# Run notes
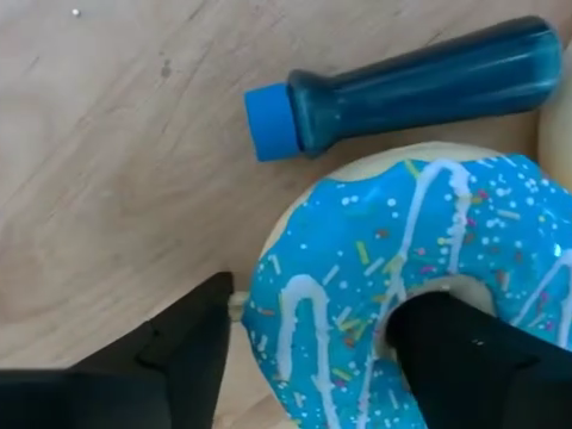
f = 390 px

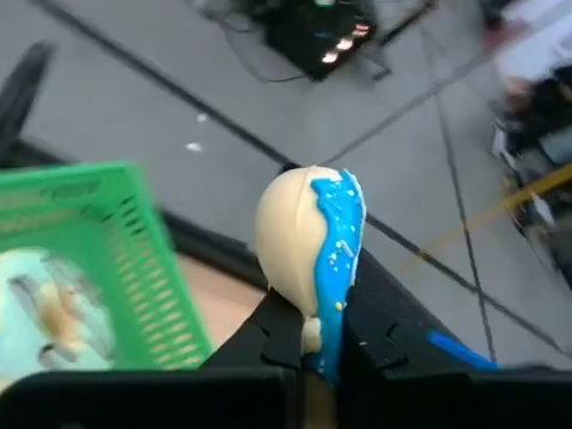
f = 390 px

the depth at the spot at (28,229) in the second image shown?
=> approx. 22.2 centimetres
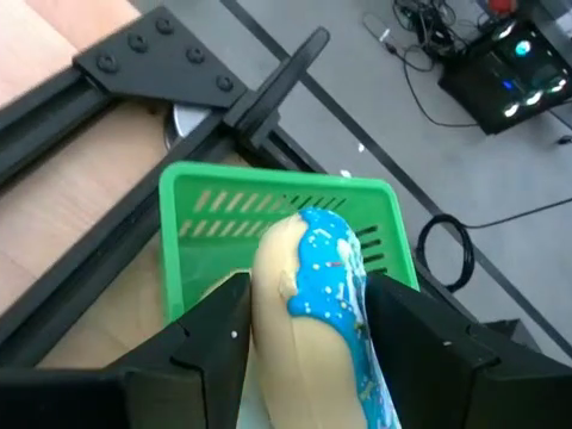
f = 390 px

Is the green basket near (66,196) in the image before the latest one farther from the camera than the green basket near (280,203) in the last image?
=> yes
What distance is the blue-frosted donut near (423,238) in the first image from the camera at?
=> approx. 7.7 centimetres
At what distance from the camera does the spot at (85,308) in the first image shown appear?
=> approx. 11.1 centimetres
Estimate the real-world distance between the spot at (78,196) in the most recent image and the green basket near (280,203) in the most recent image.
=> approx. 9.0 centimetres
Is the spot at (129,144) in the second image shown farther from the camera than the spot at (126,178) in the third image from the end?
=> yes
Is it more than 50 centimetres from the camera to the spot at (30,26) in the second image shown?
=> yes
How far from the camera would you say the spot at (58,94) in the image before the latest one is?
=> approx. 119.8 centimetres
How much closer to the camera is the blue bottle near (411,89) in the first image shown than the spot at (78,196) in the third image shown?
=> 8.3 centimetres
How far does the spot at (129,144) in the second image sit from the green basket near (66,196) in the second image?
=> approx. 117.4 centimetres
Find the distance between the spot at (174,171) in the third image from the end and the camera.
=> approx. 10.0 centimetres
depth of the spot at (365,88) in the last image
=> approx. 171.4 centimetres
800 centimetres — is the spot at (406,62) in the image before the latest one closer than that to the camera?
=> yes
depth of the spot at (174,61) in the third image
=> approx. 19.1 centimetres
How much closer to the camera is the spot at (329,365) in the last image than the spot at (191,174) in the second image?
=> 132.9 centimetres
